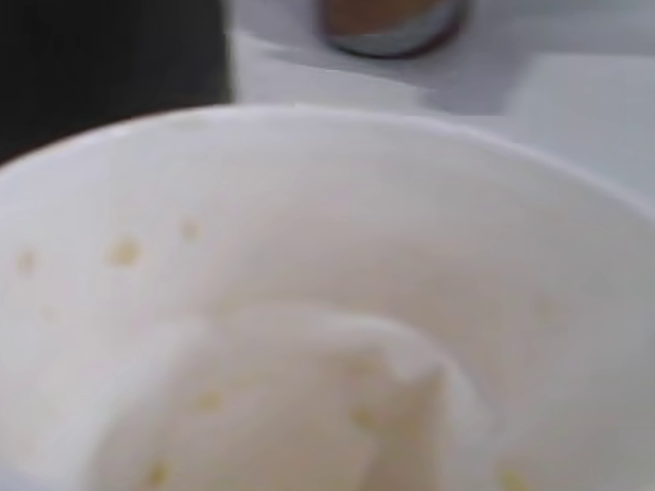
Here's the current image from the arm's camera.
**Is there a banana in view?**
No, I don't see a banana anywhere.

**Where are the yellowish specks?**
They are on the inside of the large white container.

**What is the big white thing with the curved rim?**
It looks like an open, round white container, such as a bowl, tub or bucket.

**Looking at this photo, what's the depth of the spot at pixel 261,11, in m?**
Around 0.321 m

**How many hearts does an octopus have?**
Three hearts

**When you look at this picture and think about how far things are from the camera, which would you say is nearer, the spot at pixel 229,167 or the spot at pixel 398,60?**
The spot at pixel 229,167

